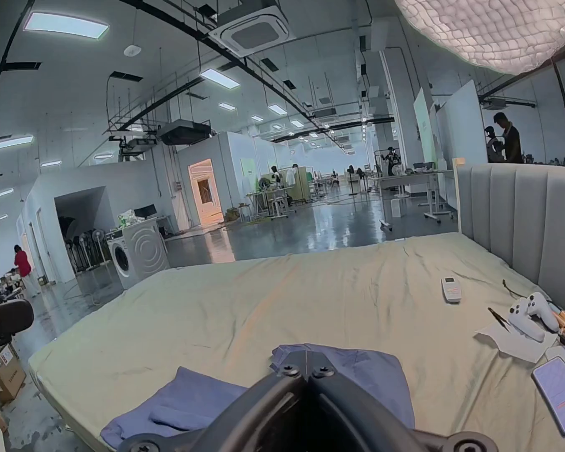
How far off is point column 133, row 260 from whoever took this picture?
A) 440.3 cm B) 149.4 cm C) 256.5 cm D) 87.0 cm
C)
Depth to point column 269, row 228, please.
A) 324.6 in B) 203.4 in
B)
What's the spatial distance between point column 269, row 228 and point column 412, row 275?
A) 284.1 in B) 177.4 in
B)
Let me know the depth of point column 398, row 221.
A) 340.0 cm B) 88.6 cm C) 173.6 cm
A)
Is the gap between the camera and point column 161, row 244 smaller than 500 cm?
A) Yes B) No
A)
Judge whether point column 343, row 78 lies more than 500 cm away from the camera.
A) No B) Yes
B)
